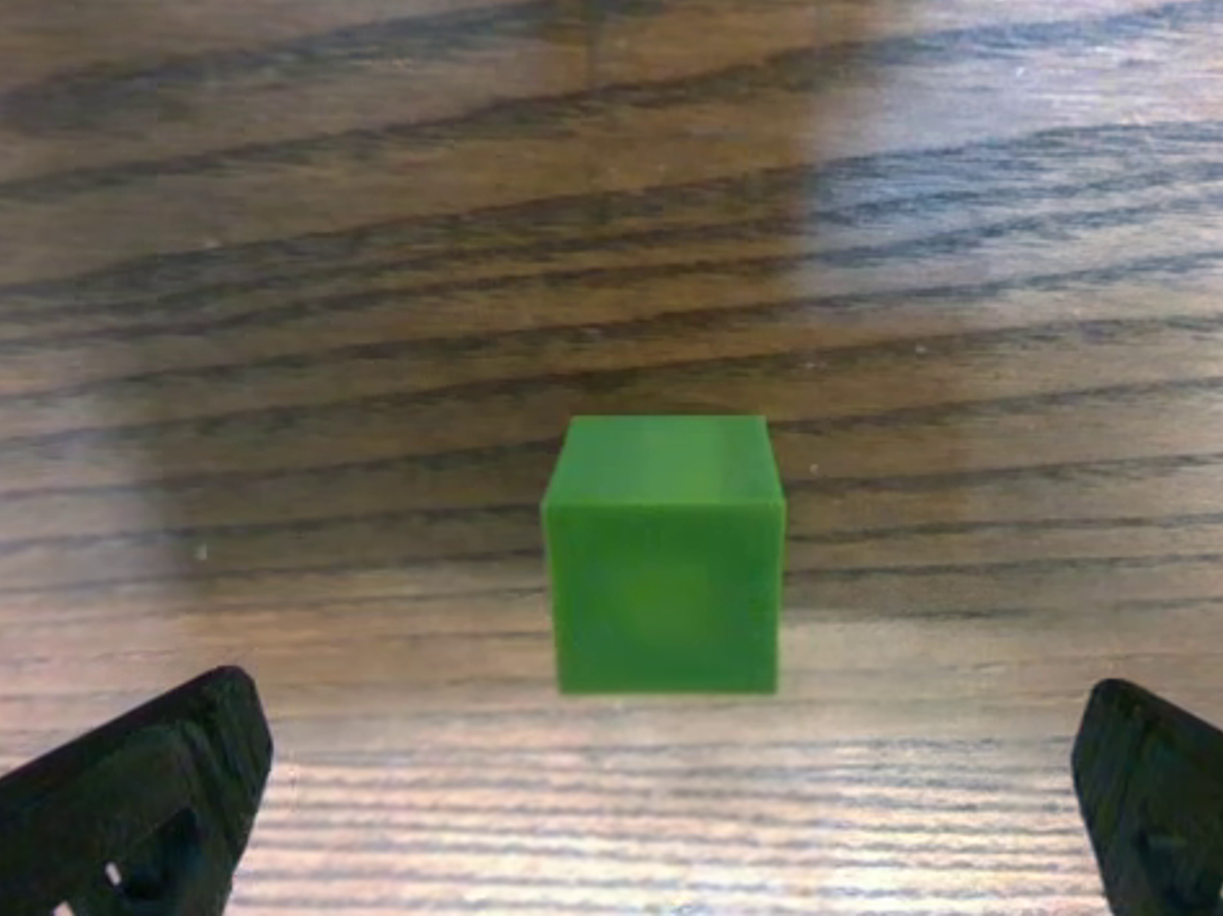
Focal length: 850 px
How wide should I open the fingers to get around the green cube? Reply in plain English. Looks like 1 inch.
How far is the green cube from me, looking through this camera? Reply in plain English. That's 4 inches.
